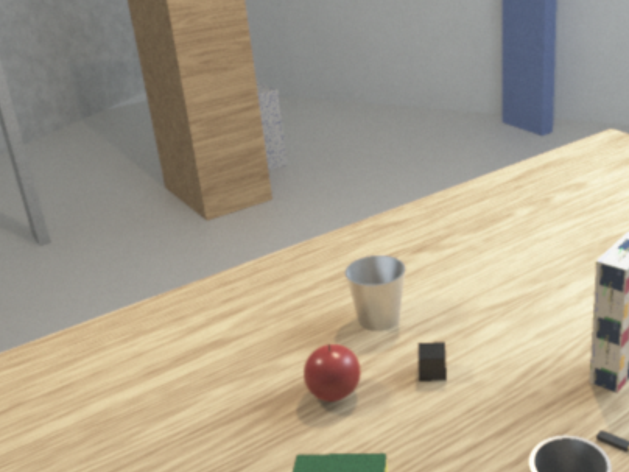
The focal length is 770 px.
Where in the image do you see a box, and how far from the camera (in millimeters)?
(621, 310), 860 millimeters

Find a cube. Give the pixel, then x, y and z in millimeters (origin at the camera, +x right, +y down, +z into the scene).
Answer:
(432,362), at (148, 159, 967)

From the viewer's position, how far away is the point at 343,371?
0.94 m

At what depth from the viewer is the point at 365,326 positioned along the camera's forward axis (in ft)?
3.61

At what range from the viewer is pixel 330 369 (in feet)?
3.08

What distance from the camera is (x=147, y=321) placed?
46.88 inches

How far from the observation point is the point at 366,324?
1096mm

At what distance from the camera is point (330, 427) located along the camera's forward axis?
36.65 inches

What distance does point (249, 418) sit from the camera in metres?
0.97
